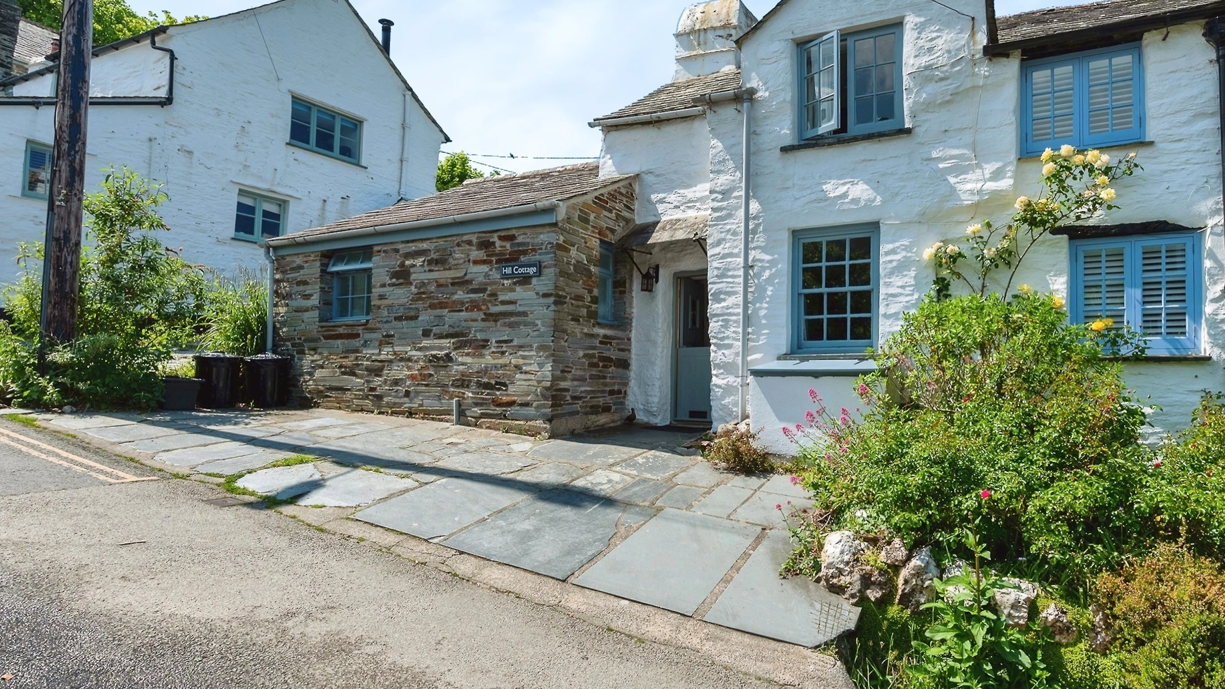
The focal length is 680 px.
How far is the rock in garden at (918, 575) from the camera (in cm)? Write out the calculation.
Edges: (926, 547), (911, 610)
Real size ≈ 41.2 cm
Size in the image = √((926 - 911)² + (610 - 547)²) = 65 px
Depth = focal length · real size / size in the image = 680 · 41.2 / 65 = 431.0 cm
